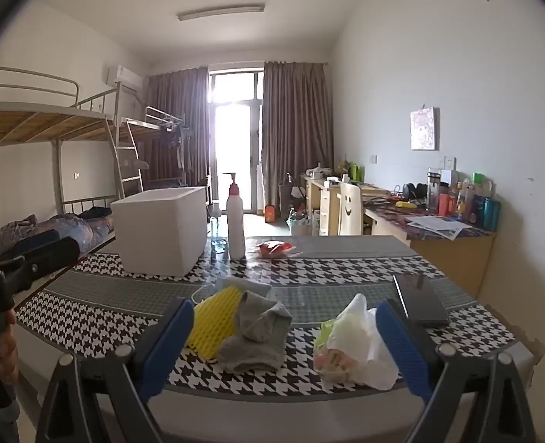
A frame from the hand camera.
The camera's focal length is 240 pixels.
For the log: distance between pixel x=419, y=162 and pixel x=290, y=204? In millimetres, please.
About 2300 millimeters
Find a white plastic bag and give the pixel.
x=355, y=343
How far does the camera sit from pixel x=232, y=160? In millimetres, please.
About 4111 millimeters
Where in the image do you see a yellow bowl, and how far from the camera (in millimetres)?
Not found
